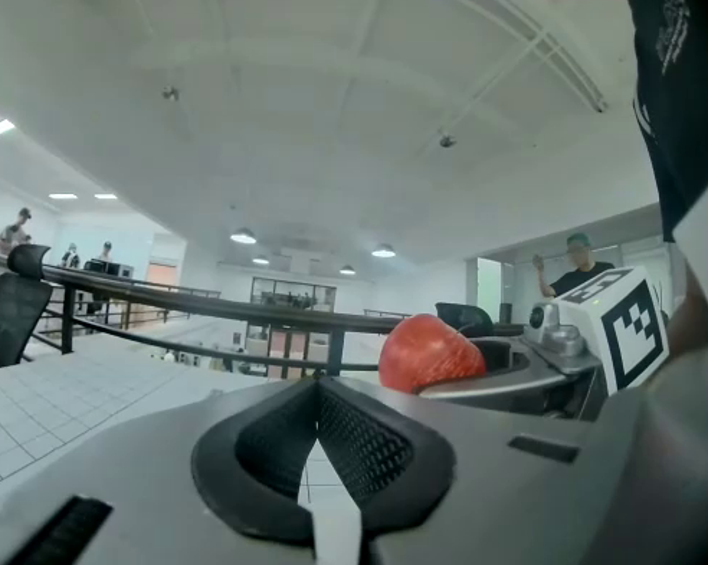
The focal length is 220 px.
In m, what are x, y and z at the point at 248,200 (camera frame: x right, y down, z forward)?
(-2.331, -1.852, 4.276)

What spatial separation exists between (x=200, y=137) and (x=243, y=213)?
242.5cm

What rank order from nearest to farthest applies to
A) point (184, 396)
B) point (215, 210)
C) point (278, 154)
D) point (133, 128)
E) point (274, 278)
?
point (184, 396), point (133, 128), point (278, 154), point (215, 210), point (274, 278)

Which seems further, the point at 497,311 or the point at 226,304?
the point at 497,311

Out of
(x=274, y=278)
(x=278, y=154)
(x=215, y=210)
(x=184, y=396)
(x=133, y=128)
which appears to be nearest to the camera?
(x=184, y=396)

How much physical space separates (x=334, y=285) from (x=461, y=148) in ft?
14.736

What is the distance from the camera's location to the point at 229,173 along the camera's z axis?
3.395 metres

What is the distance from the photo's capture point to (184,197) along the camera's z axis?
322.3cm

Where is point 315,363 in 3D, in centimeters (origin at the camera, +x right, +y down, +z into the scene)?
(-16.3, 36.2, 93.1)

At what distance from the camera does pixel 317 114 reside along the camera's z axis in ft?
7.998

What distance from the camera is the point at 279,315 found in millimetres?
864

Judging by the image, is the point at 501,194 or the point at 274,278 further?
the point at 274,278

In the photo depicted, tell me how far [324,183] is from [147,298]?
3.792m

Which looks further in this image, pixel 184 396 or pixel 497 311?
pixel 497 311

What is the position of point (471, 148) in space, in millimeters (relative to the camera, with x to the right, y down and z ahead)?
(1890, -2024, 2919)

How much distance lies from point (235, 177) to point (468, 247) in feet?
15.589

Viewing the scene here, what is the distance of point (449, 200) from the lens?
4.247 metres

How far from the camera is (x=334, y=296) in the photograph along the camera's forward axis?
6153mm

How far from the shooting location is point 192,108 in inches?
76.59

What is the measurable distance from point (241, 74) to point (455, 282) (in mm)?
5149

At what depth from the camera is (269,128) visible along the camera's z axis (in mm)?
2578

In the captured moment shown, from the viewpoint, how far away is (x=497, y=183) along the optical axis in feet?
11.115

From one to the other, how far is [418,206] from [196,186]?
15.357 feet
